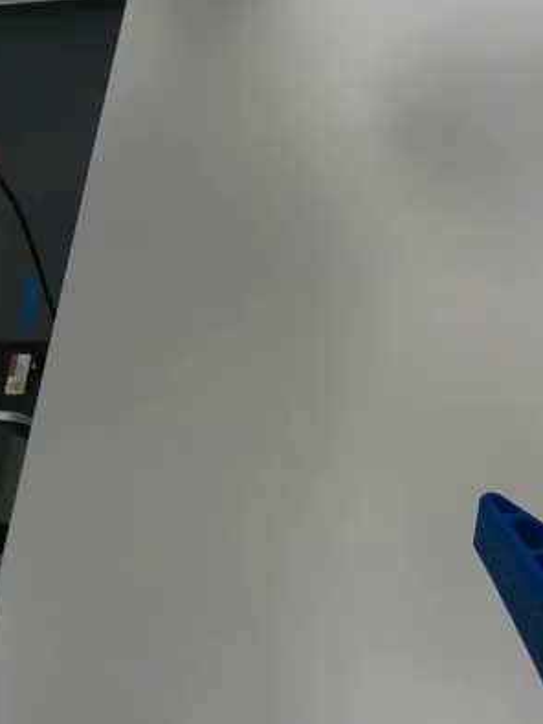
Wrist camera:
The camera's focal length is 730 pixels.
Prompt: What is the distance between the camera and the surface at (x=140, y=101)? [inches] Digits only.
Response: 21.4

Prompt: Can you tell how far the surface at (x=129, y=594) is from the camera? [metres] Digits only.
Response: 0.368

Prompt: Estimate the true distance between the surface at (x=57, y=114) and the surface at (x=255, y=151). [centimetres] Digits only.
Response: 135.1

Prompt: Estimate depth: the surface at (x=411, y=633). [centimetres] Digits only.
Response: 36.4

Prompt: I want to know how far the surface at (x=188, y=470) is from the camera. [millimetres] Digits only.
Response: 400

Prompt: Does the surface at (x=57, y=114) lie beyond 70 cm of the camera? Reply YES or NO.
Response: YES

